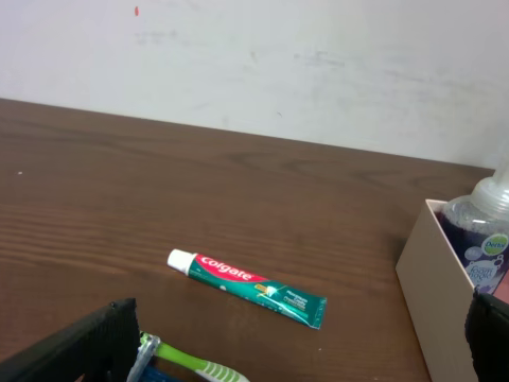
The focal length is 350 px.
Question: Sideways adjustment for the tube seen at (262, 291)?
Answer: 0.03 metres left

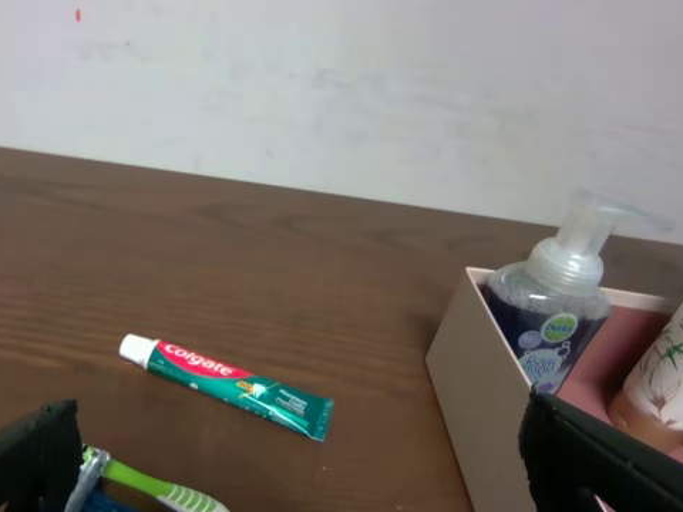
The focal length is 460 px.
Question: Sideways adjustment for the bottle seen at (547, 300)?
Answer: 0.16 metres right

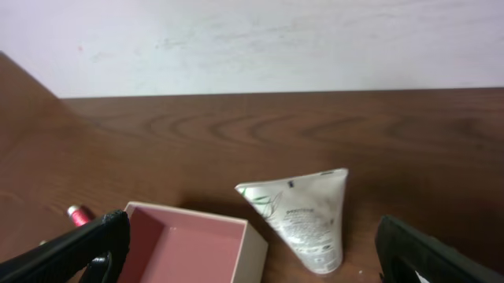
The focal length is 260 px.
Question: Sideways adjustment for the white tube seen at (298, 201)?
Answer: 0.03 metres right

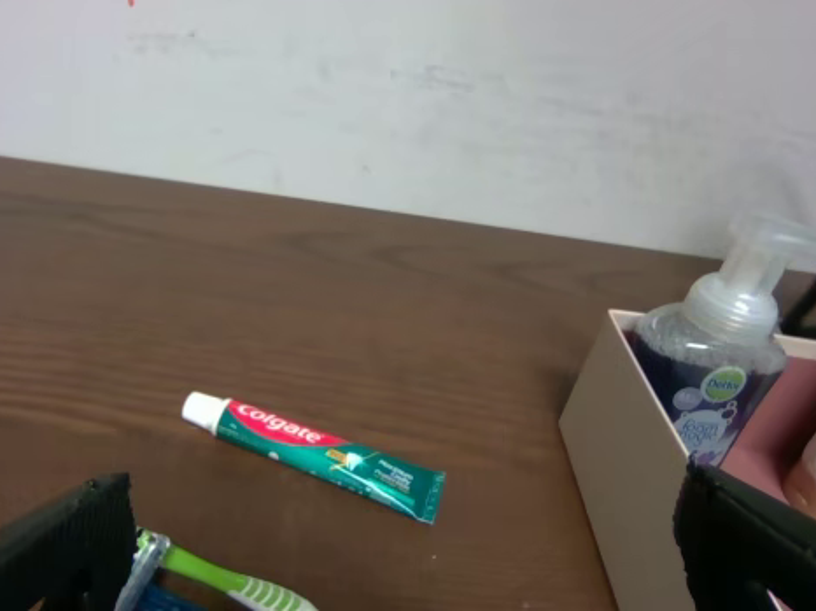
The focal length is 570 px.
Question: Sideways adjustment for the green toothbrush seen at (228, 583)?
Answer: 0.07 metres left

